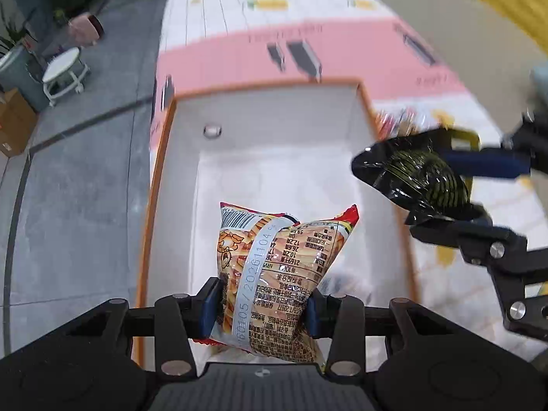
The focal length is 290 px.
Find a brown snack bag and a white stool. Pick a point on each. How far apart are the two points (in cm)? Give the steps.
Brown snack bag: pixel (272, 258), depth ≈ 11.3 cm
White stool: pixel (61, 66), depth ≈ 99.9 cm
Gap across the image ≈ 123.8 cm
Depth gap = 99.9 - 11.3 = 88.6 cm
Straight-line distance = √(gap across the image² + depth gap²) = √(123.8² + 88.6²) = 152.2 cm
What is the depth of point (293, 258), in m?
0.111
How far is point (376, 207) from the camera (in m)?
0.254
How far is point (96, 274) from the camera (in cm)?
72.6
